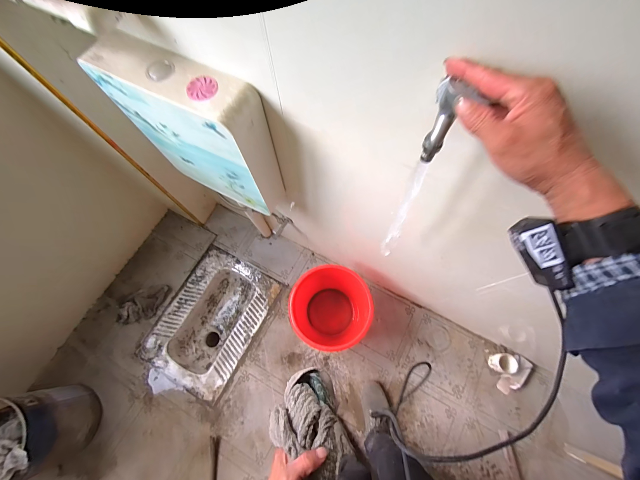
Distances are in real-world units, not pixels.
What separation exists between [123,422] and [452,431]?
128.7 centimetres

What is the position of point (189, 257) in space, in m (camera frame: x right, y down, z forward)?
(-0.638, 0.084, 1.331)

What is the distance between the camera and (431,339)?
1.158m

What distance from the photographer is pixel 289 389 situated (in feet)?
1.608

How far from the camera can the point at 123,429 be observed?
42.35 inches

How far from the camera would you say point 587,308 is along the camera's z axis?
9.53 inches

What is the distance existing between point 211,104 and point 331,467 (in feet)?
2.054

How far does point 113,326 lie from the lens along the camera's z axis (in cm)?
123.1

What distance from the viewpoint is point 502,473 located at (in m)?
0.994

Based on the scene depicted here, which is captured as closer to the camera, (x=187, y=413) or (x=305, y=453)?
(x=305, y=453)

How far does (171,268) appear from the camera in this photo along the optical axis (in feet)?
4.315

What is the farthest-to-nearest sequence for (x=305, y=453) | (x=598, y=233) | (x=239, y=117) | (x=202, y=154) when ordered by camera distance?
1. (x=202, y=154)
2. (x=239, y=117)
3. (x=305, y=453)
4. (x=598, y=233)

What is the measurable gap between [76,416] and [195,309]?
525mm

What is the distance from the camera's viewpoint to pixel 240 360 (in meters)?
1.164

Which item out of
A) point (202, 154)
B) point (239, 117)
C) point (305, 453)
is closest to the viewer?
point (305, 453)

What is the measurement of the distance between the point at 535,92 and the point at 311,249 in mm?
1126

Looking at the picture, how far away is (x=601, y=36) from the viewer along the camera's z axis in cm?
23.0

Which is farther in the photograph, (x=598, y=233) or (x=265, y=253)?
(x=265, y=253)

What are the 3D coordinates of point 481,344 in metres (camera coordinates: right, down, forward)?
(0.677, 0.437, 1.146)

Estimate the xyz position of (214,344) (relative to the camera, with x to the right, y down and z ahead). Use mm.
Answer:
(-515, 512, 1336)

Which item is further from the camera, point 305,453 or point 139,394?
point 139,394

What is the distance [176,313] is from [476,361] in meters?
1.322

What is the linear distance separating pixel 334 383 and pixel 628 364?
1047 millimetres
